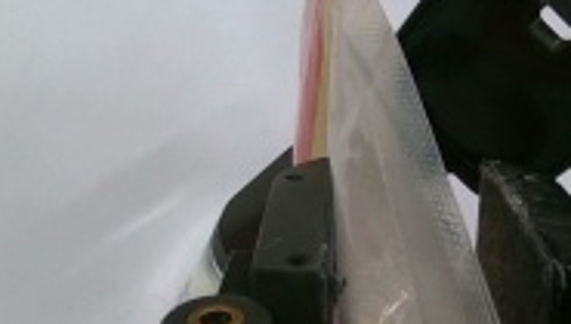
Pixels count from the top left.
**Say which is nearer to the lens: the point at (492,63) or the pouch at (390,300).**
the pouch at (390,300)

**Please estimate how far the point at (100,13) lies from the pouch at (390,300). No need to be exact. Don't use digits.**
twenty-nine centimetres

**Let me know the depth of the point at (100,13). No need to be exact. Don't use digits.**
thirty-four centimetres

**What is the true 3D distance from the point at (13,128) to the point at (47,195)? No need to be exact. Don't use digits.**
three centimetres

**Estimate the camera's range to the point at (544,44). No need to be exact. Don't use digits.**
twenty centimetres

